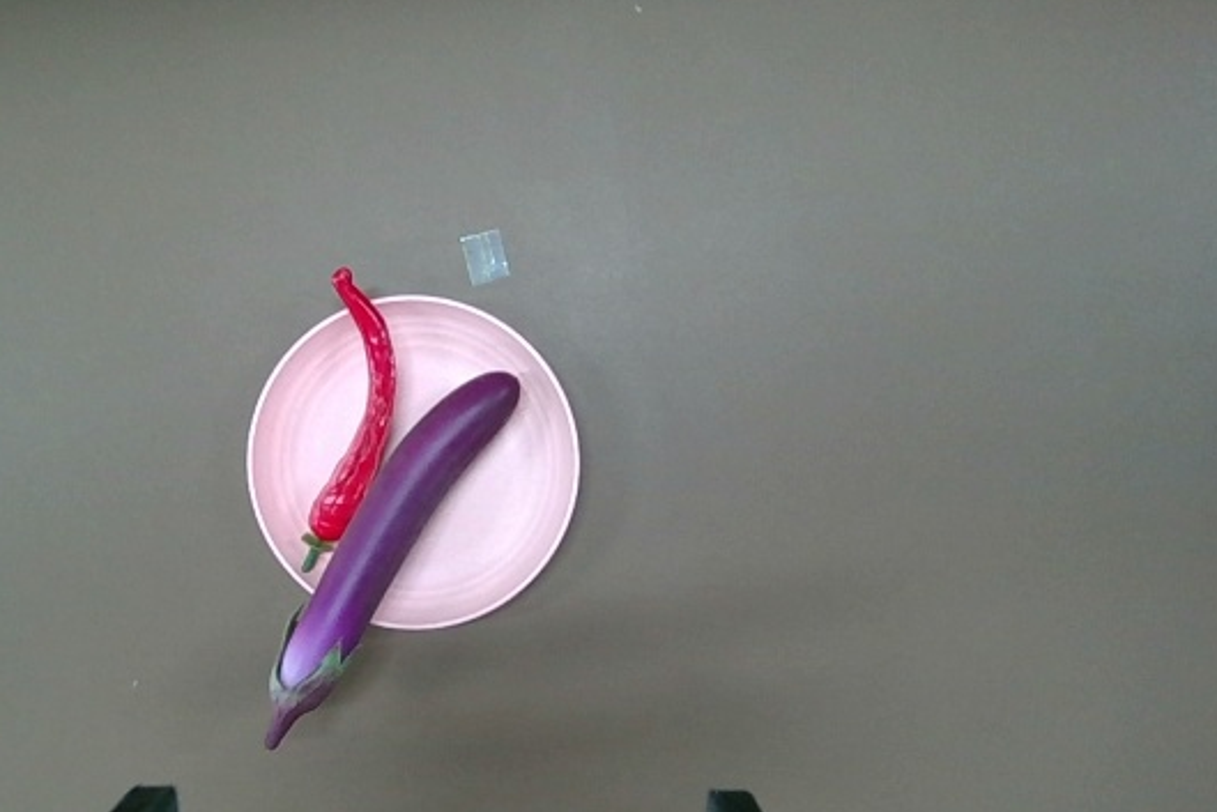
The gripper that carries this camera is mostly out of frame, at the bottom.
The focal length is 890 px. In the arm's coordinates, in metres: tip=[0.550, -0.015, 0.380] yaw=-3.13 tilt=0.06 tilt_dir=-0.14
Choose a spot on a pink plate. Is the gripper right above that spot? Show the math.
Pink plate: pixel (491, 537)
Going straight down, the gripper lands at: (523, 527)
Offset right in the image ≈ -0.020 m
Offset up in the image ≈ -0.006 m
Image right, in the arm's axes = (cos(yaw), sin(yaw)) = (cos(-3.13), sin(-3.13)) = (-1.000, -0.012)
Image up, in the arm's axes = (-sin(yaw), cos(yaw)) = (0.012, -1.000)
Move = offset right · image right + offset up · image up = -0.020 · (-1.000, -0.012) + (-0.006) · (0.012, -1.000) = (0.020, 0.006) m
New position = tip + move = (0.550, -0.015) + (0.020, 0.006) = (0.570, -0.009) m
Distance to move = √(0.020² + 0.006²) = 0.021 m
Lined up (within 0.02 m)? 0.021 ≥ 0.02, so no
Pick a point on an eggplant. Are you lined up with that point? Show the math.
Eggplant: pixel (445, 440)
Going straight down, the gripper lands at: (523, 527)
Offset right in the image ≈ -0.042 m
Offset up in the image ≈ 0.054 m
Image right, in the arm's axes = (cos(yaw), sin(yaw)) = (cos(-3.13), sin(-3.13)) = (-1.000, -0.012)
Image up, in the arm's axes = (-sin(yaw), cos(yaw)) = (0.012, -1.000)
Move = offset right · image right + offset up · image up = -0.042 · (-1.000, -0.012) + 0.054 · (0.012, -1.000) = (0.043, -0.053) m
New position = tip + move = (0.550, -0.015) + (0.043, -0.053) = (0.593, -0.068) m
Distance to move = √(0.043² + (-0.053)²) = 0.068 m
Lined up (within 0.02 m)? 0.068 ≥ 0.02, so no
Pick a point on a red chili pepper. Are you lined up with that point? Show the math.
Red chili pepper: pixel (339, 502)
Going straight down, the gripper lands at: (523, 527)
Offset right in the image ≈ -0.109 m
Offset up in the image ≈ 0.018 m
Image right, in the arm's axes = (cos(yaw), sin(yaw)) = (cos(-3.13), sin(-3.13)) = (-1.000, -0.012)
Image up, in the arm's axes = (-sin(yaw), cos(yaw)) = (0.012, -1.000)
Move = offset right · image right + offset up · image up = -0.109 · (-1.000, -0.012) + 0.018 · (0.012, -1.000) = (0.109, -0.017) m
New position = tip + move = (0.550, -0.015) + (0.109, -0.017) = (0.659, -0.032) m
Distance to move = √(0.109² + (-0.017)²) = 0.110 m
Lined up (within 0.02 m)? 0.110 ≥ 0.02, so no
